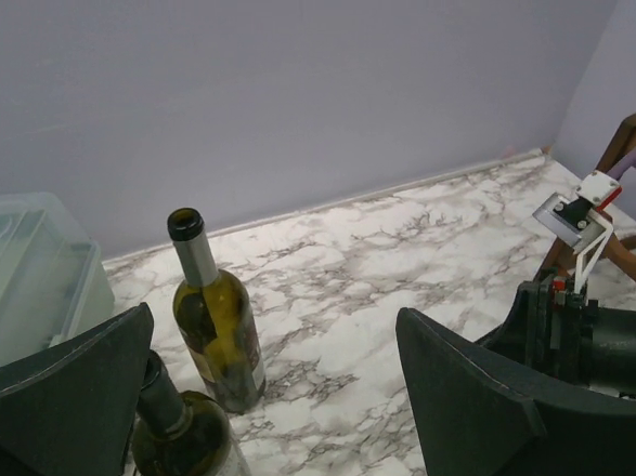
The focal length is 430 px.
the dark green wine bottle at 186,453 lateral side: left
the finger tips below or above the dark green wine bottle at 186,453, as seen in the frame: above
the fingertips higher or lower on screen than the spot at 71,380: higher
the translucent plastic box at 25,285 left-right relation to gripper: left
